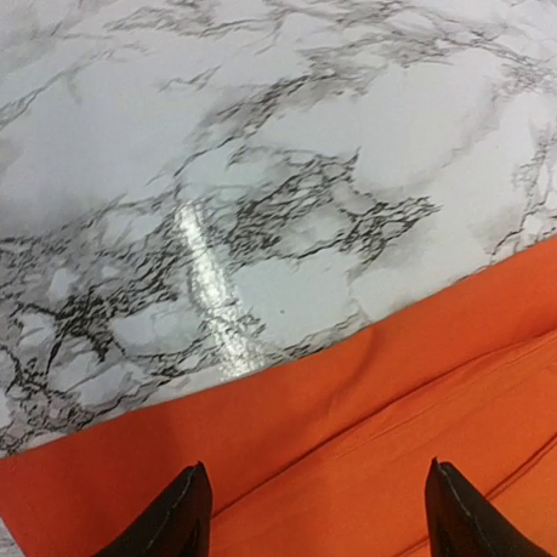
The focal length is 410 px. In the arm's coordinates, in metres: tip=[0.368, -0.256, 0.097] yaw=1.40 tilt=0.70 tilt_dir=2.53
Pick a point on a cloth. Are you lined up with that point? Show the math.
Cloth: at (540, 374)
Where the gripper would land, going straight down: (256, 431)
Offset right in the image ~ 0.179 m
Offset up in the image ~ 0.015 m
Image right, in the arm's axes = (cos(yaw), sin(yaw)) = (cos(1.40), sin(1.40)) = (0.170, 0.985)
Image up, in the arm's axes = (-sin(yaw), cos(yaw)) = (-0.985, 0.170)
Move = offset right * image right + offset up * image up = 0.179 * (0.170, 0.985) + 0.015 * (-0.985, 0.170) = (0.016, 0.179) m
New position = tip + move = (0.368, -0.256) + (0.016, 0.179) = (0.384, -0.077) m
Distance to move = sqrt(0.016**2 + 0.179**2) = 0.180 m
Lined up (within 0.02 m)? 0.180 >= 0.02, so no
